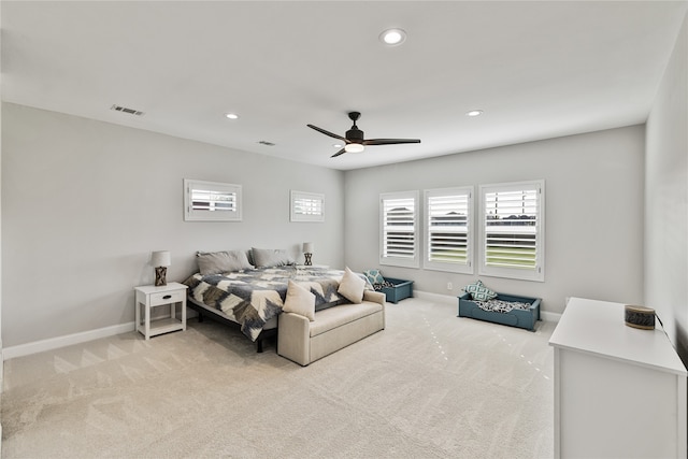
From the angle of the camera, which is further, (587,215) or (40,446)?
(587,215)

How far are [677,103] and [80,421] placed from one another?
478 centimetres

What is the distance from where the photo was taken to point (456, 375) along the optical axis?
302 cm

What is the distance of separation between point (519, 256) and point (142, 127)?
577cm

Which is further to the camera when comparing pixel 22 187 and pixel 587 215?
pixel 587 215

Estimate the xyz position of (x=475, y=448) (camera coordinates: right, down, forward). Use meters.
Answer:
(0.86, 1.43, 2.04)

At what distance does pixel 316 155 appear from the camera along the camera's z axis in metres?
5.77

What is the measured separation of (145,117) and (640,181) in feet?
20.4

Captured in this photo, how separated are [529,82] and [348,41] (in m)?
1.74

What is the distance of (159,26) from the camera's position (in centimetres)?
204

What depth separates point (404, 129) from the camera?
165 inches

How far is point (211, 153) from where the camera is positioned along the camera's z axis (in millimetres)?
5051

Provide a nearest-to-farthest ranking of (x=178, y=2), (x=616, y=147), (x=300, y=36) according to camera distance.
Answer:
(x=178, y=2), (x=300, y=36), (x=616, y=147)

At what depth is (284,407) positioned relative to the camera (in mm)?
2490

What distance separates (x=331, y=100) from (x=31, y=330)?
4.20 metres

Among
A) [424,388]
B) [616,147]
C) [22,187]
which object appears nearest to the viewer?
[424,388]

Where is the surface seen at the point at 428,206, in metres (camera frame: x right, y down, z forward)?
(1.59, -0.42, 5.90)

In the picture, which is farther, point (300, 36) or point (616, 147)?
point (616, 147)

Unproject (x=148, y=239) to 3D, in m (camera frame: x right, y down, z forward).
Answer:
(-2.72, 0.13, 4.37)

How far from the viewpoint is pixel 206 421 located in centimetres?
231

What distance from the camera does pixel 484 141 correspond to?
15.6 feet

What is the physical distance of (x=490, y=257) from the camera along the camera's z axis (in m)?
5.16

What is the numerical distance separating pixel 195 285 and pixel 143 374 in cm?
154
